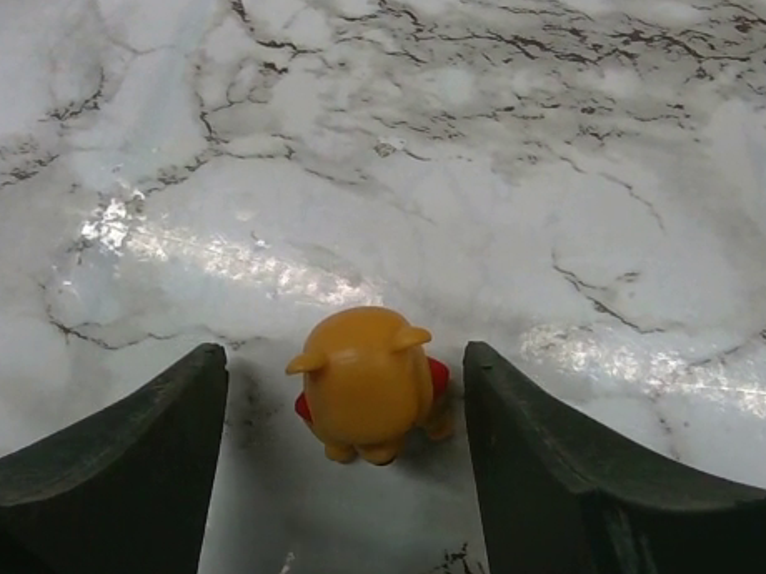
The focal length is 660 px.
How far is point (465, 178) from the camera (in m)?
0.161
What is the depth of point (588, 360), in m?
0.151
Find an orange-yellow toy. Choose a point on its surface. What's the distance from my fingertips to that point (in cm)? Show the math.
Where the fingertips would meet: pixel (342, 363), depth ≈ 14.9 cm
Orange-yellow toy: pixel (373, 385), depth ≈ 11.0 cm
Forward = object depth - fingertip depth = 11.0 - 14.9 = -3.9 cm
Right of the fingertips ≈ 0.7 cm
Down from the fingertips ≈ -0.1 cm
Straight-line distance = sqrt(forward^2 + right^2 + down^2) = sqrt((-3.9)^2 + 0.7^2 + (-0.1)^2) = 4.0 cm
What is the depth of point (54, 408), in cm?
15.9
